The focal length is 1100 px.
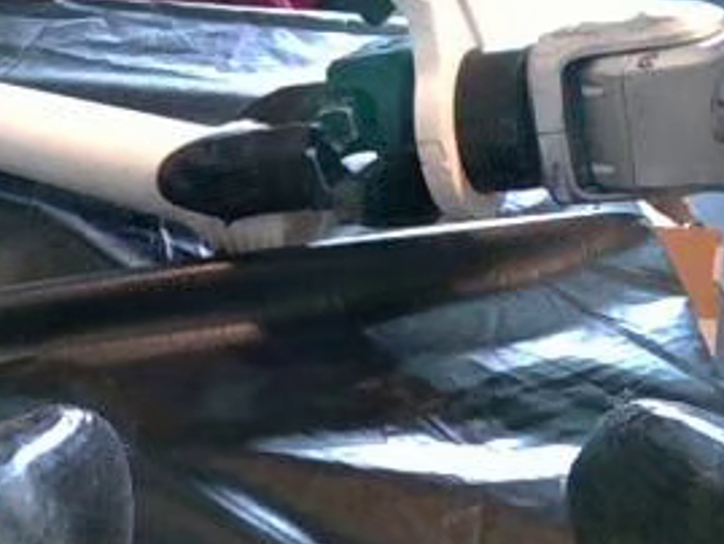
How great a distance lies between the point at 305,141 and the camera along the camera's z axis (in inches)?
13.30

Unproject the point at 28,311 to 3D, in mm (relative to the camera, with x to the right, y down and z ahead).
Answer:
(-104, 12, 334)

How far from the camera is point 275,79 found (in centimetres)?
53.2

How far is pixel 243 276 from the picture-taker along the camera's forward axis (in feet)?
1.17

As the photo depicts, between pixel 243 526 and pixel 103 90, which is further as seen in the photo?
pixel 103 90

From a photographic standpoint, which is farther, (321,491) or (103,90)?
(103,90)

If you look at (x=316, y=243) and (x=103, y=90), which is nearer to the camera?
(x=316, y=243)

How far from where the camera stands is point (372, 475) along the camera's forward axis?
300 mm

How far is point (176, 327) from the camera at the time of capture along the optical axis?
1.138ft

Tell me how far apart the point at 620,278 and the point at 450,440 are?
0.388ft

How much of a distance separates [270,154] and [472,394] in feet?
0.32

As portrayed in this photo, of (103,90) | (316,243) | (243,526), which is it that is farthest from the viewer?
(103,90)

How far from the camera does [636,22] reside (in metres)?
0.32

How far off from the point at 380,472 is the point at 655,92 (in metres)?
0.13

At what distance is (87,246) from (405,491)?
0.15 meters

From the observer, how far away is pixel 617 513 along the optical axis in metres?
0.10

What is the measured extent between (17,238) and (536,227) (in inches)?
7.40

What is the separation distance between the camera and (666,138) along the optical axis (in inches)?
12.38

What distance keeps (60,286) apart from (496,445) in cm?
14.3

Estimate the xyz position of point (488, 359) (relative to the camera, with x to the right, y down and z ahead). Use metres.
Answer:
(0.040, 0.028, 0.350)

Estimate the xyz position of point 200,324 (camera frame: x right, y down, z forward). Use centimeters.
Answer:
(-5.2, 1.7, 34.8)

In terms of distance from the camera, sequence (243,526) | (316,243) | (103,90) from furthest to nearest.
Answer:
1. (103,90)
2. (316,243)
3. (243,526)

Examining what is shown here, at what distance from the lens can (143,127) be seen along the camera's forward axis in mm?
375
